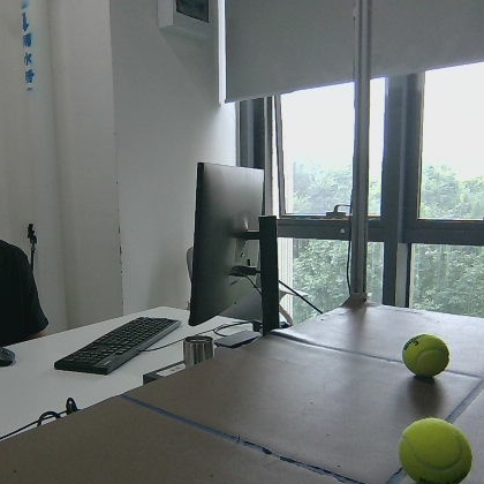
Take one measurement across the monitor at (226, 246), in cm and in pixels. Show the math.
Real size: about 32.5 cm
Opposite edges: (224, 313), (229, 166)
Apparent size = sqrt((229 - 224)^2 + (313 - 166)^2) = 147 px
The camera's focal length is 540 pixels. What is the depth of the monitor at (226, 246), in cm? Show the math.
Distance = focal length * real size / apparent size = 540 * 32.5 / 147 = 119.4 cm
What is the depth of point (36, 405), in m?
1.027
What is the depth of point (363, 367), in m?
0.890
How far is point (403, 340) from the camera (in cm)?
104.2
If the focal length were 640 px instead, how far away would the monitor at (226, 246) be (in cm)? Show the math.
Distance = focal length * real size / apparent size = 640 * 32.5 / 147 = 141.5 cm
